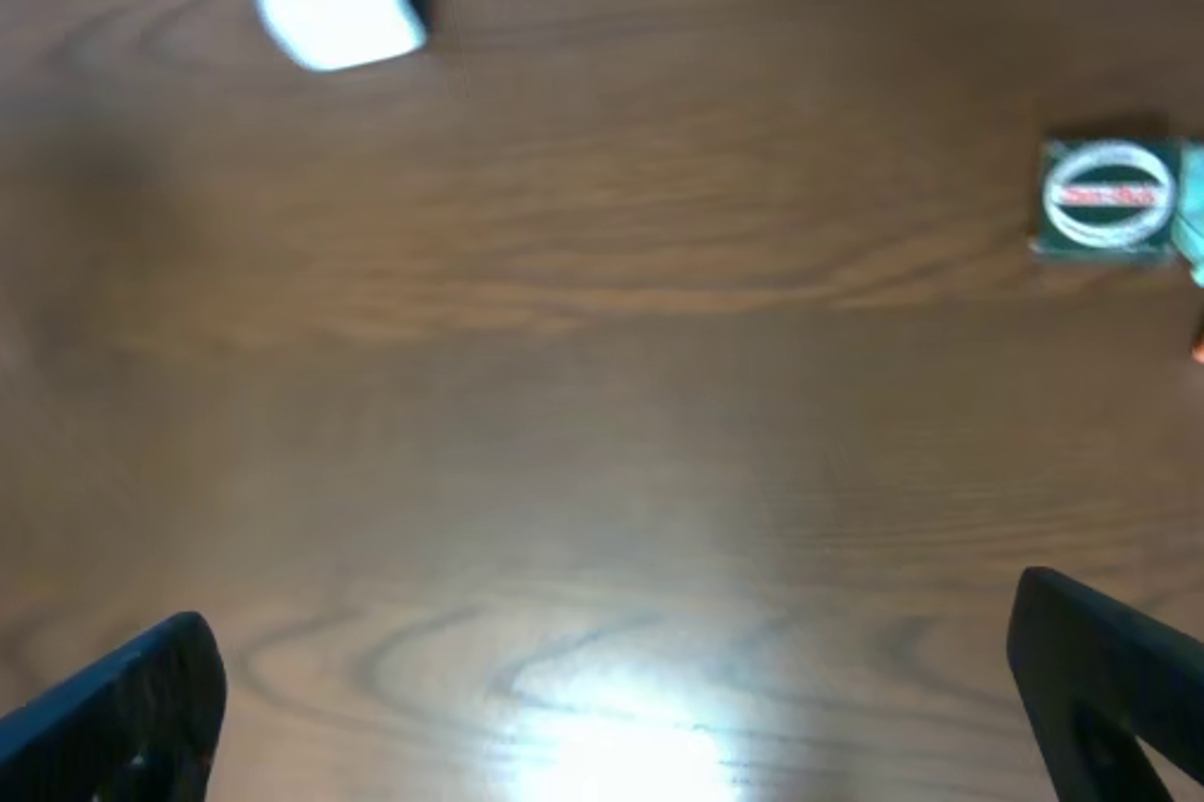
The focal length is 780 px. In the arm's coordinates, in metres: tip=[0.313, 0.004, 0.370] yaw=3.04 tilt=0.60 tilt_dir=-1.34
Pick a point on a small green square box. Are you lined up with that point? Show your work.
Small green square box: at (1107, 174)
Spot straight below the gripper: (732, 513)
Offset right in the picture ≈ 0.204 m
Offset up in the picture ≈ 0.184 m
Picture right, in the arm's axes = (cos(yaw), sin(yaw)) = (cos(3.04), sin(3.04)) = (-0.995, 0.101)
Picture up, in the arm's axes = (-sin(yaw), cos(yaw)) = (-0.101, -0.995)
Move = offset right × picture right + offset up × picture up = 0.204 × (-0.995, 0.101) + 0.184 × (-0.101, -0.995) = (-0.222, -0.162) m
Target = tip + move = (0.313, 0.004) + (-0.222, -0.162) = (0.091, -0.158) m
Length of the move = √((-0.222)² + (-0.162)²) = 0.275 m
Lined up (within 0.02 m)? 0.275 ≥ 0.02, so no
